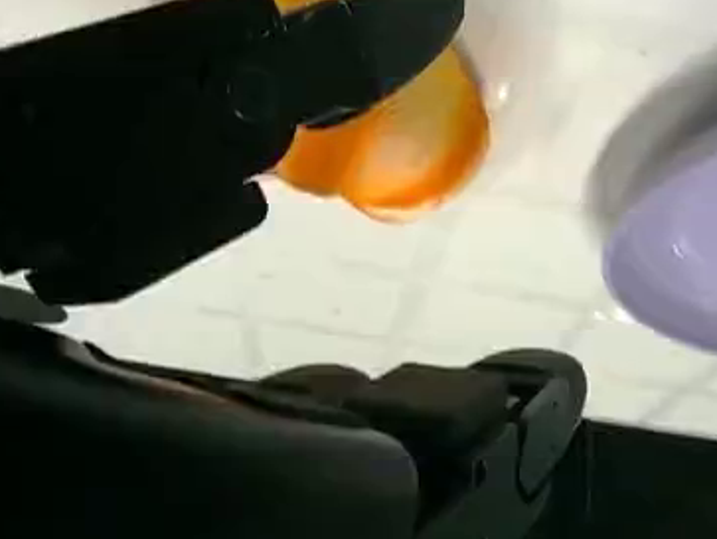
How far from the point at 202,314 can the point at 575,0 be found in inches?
12.02

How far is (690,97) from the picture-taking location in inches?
9.05

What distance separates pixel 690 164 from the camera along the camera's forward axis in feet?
0.727

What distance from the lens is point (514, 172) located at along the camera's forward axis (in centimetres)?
28.1

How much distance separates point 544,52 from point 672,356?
244 millimetres

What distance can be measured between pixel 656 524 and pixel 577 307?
0.607 meters

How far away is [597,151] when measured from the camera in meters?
0.261

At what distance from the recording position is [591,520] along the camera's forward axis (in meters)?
0.862

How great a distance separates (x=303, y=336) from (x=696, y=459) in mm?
625

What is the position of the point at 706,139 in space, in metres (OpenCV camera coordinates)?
(0.102, -0.039, 0.220)

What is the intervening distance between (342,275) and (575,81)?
0.573 ft

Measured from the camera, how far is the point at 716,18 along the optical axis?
0.662 ft

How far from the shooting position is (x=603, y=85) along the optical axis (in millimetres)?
233

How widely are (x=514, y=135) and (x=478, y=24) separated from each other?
5.2 centimetres

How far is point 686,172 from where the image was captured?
22.5 cm

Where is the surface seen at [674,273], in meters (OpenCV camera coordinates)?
(0.127, 0.002, 0.302)

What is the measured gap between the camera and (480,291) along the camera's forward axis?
37.2cm

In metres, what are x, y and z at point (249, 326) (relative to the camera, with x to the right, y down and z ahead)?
(-0.062, 0.033, 0.460)
